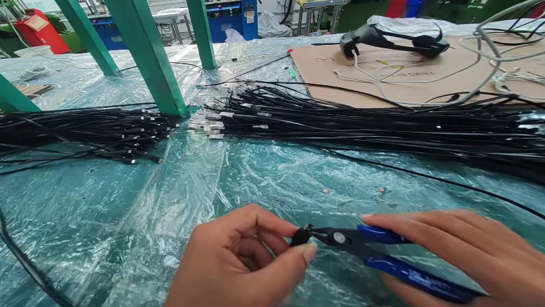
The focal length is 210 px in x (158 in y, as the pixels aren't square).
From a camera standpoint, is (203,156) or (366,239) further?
(203,156)

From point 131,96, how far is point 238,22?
9.423ft

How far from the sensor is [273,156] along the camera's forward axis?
1.137 ft

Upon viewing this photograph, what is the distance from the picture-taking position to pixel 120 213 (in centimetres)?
26.3

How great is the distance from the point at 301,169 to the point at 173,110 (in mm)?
267

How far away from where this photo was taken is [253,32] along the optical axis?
2.430m

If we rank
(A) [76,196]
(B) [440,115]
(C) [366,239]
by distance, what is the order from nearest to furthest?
(C) [366,239] < (A) [76,196] < (B) [440,115]

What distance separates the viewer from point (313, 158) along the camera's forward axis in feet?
1.139

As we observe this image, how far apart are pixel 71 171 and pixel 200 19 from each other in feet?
1.839

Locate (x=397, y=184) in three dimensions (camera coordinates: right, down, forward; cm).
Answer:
(15.1, 4.6, 31.9)

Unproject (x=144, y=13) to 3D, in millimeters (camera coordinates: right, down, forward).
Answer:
(-167, -245, 204)

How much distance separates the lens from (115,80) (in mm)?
569

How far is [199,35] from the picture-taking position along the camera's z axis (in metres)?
0.492

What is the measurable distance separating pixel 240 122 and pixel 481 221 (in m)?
0.308

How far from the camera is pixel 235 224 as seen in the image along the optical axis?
0.158 m

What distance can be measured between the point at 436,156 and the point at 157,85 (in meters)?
0.454

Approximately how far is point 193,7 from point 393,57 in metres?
0.613

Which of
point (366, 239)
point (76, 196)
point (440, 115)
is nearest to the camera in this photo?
point (366, 239)

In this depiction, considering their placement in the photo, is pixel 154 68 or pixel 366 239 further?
pixel 154 68

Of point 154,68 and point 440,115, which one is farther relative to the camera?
point 440,115

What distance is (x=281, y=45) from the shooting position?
0.801 m

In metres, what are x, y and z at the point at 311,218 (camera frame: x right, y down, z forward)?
(0.039, 0.092, 0.278)

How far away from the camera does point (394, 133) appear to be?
0.378 meters
